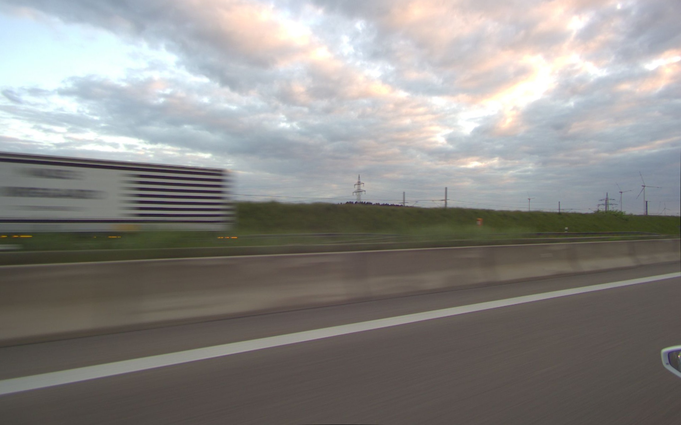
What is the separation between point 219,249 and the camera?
603 cm

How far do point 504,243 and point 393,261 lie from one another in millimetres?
3670

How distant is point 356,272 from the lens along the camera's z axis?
6163mm

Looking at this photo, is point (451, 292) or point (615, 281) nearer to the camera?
point (451, 292)

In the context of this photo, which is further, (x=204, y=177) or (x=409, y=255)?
(x=204, y=177)

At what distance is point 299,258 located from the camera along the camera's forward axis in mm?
5691

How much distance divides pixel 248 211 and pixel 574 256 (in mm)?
13516

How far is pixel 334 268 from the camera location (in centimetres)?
596

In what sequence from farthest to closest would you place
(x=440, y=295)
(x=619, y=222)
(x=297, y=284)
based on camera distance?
1. (x=619, y=222)
2. (x=440, y=295)
3. (x=297, y=284)

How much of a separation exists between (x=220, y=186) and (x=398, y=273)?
40.6 ft

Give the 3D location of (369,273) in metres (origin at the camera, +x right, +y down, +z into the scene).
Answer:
(0.48, 1.01, 6.27)

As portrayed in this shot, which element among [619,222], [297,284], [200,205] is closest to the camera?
[297,284]

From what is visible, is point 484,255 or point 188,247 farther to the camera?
point 484,255

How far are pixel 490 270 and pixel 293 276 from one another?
4709 mm

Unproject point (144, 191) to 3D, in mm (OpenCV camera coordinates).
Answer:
(-8567, -968, 15055)

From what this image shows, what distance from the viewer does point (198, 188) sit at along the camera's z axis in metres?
16.2

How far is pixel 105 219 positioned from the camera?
1433cm

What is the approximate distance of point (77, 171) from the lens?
13946 millimetres

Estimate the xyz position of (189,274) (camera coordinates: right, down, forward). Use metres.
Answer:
(-2.12, 0.79, 4.80)

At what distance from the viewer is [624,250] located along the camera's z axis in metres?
11.2

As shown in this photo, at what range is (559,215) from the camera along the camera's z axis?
174 feet

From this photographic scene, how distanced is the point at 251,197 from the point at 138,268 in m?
13.1

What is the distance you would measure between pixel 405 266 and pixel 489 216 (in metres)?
41.5
